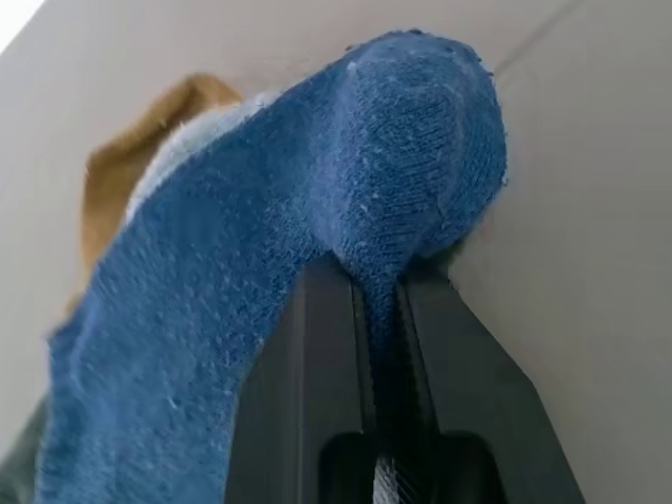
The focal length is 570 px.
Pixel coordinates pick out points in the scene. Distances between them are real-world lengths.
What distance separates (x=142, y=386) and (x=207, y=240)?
0.034 meters

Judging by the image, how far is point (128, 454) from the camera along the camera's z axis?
0.119m

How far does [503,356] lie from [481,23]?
0.127 meters

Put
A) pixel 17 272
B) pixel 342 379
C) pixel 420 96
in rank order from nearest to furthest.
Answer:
1. pixel 342 379
2. pixel 420 96
3. pixel 17 272

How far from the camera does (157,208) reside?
127 mm

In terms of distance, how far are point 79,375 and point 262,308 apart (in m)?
0.058

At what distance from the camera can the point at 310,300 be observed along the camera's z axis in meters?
0.076

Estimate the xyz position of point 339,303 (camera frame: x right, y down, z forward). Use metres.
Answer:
(0.000, 0.007, 0.076)

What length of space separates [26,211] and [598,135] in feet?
0.999

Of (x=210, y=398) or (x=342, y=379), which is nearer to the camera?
(x=342, y=379)

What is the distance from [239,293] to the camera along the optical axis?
4.37 inches

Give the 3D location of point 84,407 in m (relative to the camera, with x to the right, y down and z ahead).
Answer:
(-0.059, 0.037, 0.132)

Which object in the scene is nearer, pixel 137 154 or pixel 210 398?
pixel 210 398

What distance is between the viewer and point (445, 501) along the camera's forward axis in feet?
0.215

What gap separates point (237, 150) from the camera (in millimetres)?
120

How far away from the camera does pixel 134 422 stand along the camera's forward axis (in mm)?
120

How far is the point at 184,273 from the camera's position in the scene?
0.120 m

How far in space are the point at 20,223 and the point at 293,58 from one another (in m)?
0.201

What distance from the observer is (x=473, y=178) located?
0.334 feet

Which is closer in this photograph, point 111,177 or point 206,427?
point 206,427

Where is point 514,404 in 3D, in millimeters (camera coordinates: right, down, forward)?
(20, 17, 66)

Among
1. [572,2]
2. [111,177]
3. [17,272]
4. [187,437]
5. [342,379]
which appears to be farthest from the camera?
[17,272]
